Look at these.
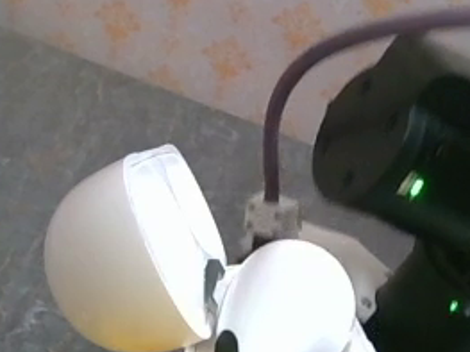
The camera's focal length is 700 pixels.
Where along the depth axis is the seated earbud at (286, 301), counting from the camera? Roughly 7.6 cm
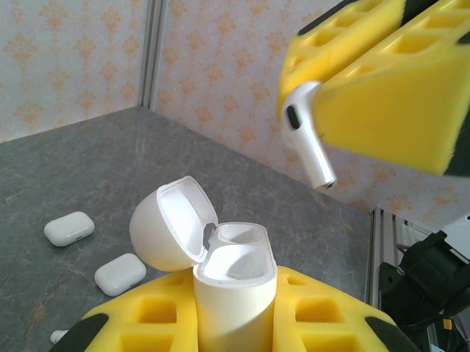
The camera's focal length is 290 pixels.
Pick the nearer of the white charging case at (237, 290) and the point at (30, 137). The white charging case at (237, 290)
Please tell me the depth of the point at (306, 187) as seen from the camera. Roughly 71.3 cm
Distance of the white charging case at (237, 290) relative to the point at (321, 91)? Roughly 5.4 cm
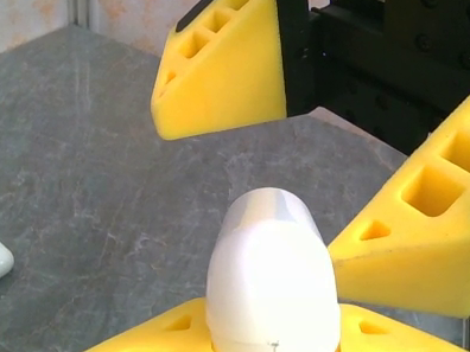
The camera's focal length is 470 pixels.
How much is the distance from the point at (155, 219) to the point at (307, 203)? Roughly 18.5 cm
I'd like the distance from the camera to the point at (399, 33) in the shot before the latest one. Roughly 8.0 cm
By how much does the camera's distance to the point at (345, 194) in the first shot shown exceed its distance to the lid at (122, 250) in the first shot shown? Roughly 18.9 cm
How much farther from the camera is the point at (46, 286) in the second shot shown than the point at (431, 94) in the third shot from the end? 10.9 cm
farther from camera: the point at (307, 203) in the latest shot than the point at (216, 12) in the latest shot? Yes
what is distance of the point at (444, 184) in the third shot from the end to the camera Roughly 24.8 cm
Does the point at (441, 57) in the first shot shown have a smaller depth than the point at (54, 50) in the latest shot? Yes
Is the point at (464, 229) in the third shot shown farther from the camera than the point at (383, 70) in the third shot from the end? No
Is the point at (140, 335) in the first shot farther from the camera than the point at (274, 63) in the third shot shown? No
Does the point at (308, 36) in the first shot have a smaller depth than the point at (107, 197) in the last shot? No
